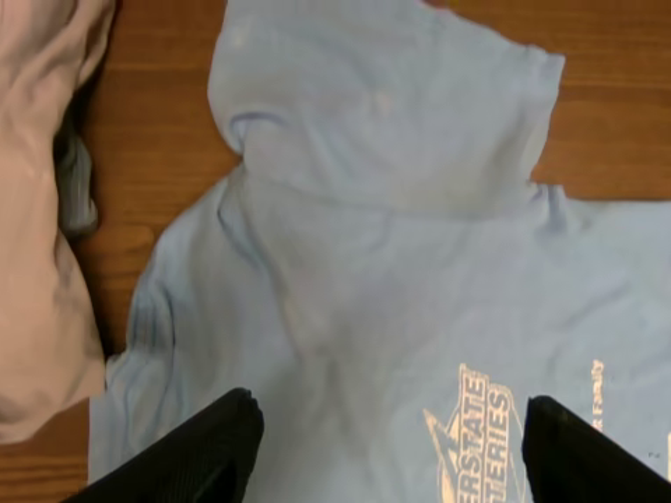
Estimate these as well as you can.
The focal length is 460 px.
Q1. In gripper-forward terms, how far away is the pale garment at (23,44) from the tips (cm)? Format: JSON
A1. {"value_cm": 14.2}

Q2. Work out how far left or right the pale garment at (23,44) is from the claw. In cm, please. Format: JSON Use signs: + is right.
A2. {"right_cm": -15.9}

